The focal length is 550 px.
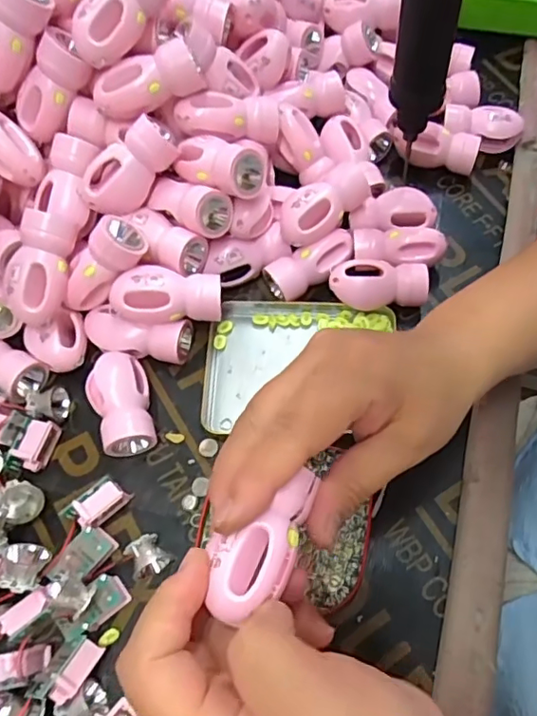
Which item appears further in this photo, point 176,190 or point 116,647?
point 176,190

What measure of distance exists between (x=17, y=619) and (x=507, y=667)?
11.47 inches

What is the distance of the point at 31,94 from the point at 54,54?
3.0cm

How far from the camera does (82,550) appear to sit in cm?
32.4

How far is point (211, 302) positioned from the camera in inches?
14.18

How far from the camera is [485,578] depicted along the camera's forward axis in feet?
0.970

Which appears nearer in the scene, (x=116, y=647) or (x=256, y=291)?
(x=116, y=647)

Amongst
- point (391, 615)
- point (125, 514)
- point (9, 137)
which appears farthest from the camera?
point (9, 137)

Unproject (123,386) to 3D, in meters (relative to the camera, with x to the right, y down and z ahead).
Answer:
(-0.086, 0.020, 0.359)

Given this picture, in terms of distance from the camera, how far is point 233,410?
0.368 metres

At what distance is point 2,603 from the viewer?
1.038 ft

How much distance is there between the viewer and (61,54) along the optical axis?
36.2cm

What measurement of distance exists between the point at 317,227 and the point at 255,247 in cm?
4.7

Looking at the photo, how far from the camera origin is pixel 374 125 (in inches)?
17.05

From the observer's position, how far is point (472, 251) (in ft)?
1.339

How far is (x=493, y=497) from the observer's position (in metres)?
0.314

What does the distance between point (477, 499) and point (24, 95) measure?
376mm

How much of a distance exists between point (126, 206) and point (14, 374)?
12.6 centimetres

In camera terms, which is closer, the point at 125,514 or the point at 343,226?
the point at 125,514

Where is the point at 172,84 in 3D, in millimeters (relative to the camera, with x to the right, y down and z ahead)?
(-55, -167, 363)

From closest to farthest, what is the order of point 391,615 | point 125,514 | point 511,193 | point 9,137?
point 391,615
point 125,514
point 9,137
point 511,193

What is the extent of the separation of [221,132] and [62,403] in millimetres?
205

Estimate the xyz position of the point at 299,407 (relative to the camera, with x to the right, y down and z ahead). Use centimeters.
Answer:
(1.4, 2.1, 22.1)
